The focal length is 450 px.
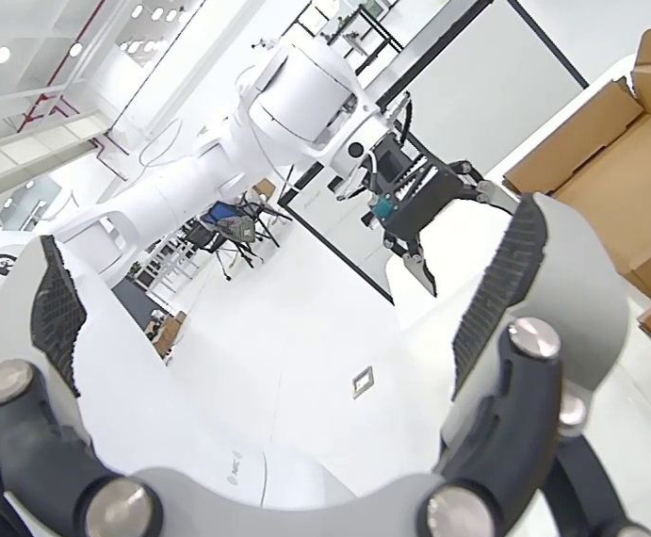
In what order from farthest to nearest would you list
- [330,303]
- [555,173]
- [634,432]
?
1. [330,303]
2. [555,173]
3. [634,432]

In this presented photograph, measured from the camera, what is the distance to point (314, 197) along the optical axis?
1124mm

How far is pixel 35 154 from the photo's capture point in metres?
5.11

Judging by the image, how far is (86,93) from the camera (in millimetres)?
5438

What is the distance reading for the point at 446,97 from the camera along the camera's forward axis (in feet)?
3.31

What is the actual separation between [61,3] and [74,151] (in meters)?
1.74

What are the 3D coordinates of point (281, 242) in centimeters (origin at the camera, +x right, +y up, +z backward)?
(-50.9, 23.9, -457.5)

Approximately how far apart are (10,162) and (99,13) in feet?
6.94

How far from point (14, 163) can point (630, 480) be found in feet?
20.36

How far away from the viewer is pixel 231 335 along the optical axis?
4.01 metres

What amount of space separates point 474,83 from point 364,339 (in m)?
1.60

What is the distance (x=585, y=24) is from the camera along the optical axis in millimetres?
2669

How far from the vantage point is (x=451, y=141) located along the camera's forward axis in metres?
1.06

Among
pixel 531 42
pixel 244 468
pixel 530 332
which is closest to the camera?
pixel 530 332

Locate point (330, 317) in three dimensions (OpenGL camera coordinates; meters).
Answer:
(-0.009, -0.320, -2.899)

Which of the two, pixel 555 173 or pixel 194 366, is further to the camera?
pixel 194 366

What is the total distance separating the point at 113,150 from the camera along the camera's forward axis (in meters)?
5.52

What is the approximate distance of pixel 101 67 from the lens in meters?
5.34

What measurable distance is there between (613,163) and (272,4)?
5572mm

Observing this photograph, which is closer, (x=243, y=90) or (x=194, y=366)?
(x=243, y=90)

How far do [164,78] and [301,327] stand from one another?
3981mm

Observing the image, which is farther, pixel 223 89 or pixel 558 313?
pixel 223 89

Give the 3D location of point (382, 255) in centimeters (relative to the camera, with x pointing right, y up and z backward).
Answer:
(13.3, 2.8, -120.7)
